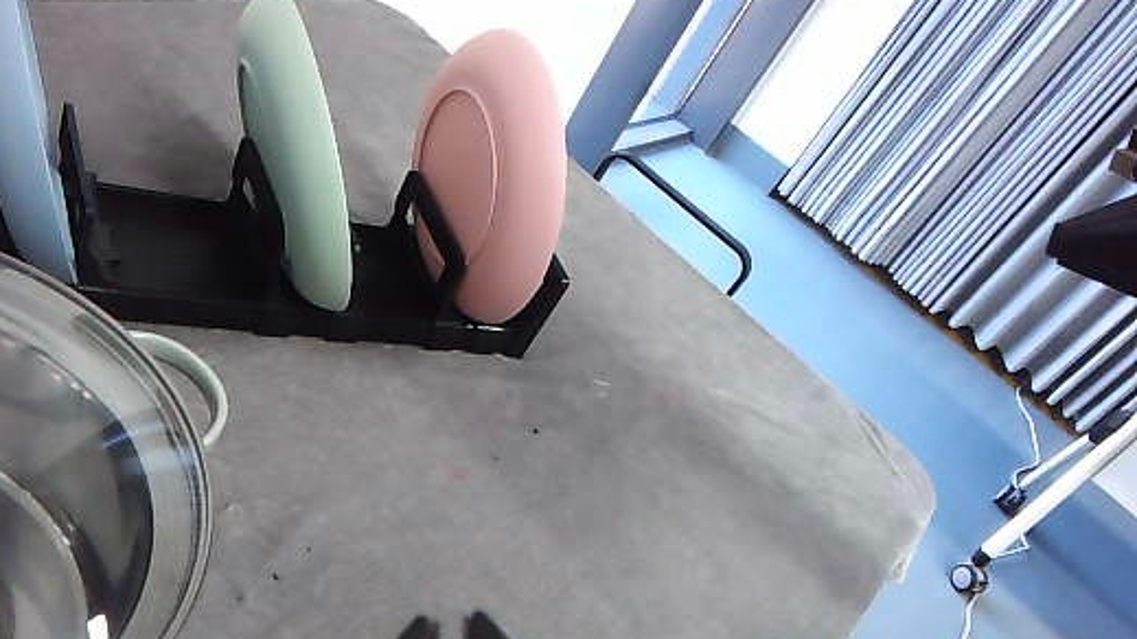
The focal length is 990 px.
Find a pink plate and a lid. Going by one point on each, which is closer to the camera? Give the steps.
Pink plate: pixel (491, 154), depth: about 65.0 cm
Lid: pixel (69, 486), depth: about 43.2 cm
Compare the depths: 43.2 < 65.0
Closer: lid
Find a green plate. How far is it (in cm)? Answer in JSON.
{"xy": [288, 119], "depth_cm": 56.7}
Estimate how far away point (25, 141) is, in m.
0.49
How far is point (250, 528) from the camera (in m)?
0.55
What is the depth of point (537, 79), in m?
0.63
